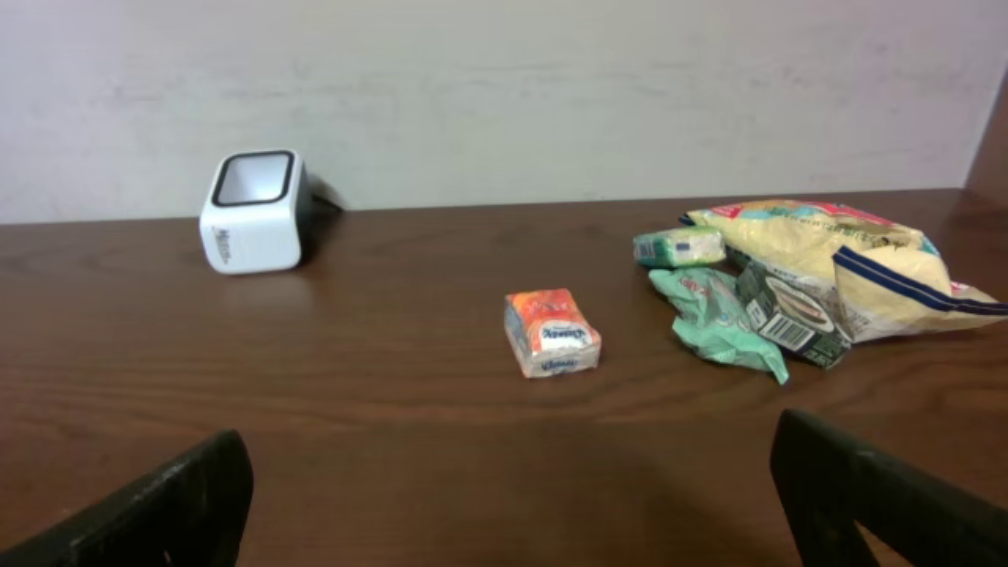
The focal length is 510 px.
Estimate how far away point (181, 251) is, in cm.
55.1
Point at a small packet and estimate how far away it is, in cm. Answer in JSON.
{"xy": [555, 339], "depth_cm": 35.2}
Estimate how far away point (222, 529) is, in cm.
8.4
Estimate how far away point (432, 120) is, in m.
0.56
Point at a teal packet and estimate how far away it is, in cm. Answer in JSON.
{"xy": [712, 328], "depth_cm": 36.5}
